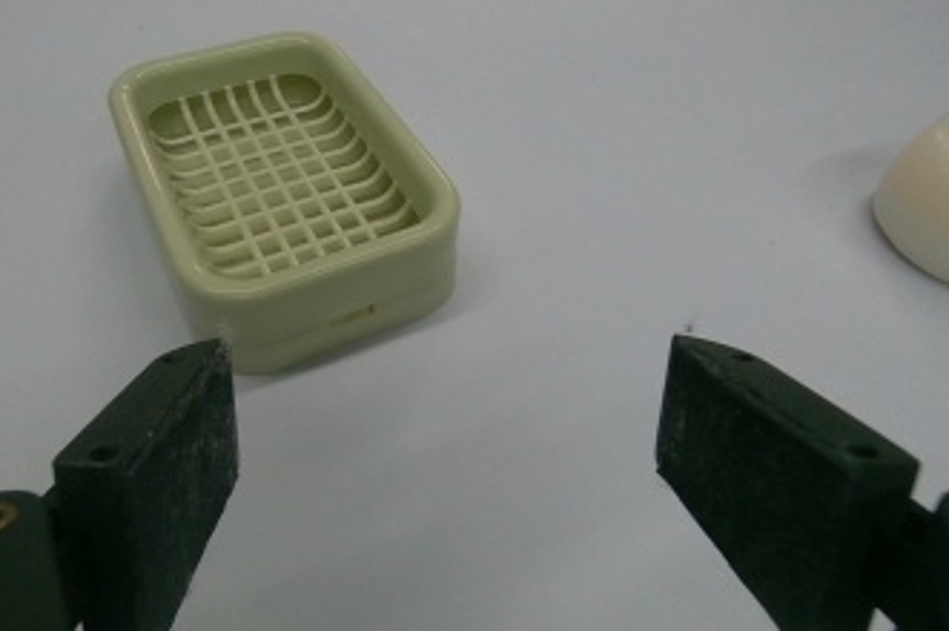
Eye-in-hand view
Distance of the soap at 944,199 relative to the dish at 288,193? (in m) about 0.211m
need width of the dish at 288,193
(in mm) about 84mm
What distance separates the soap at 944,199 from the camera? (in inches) about 7.8in
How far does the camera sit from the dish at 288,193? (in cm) about 20.3cm
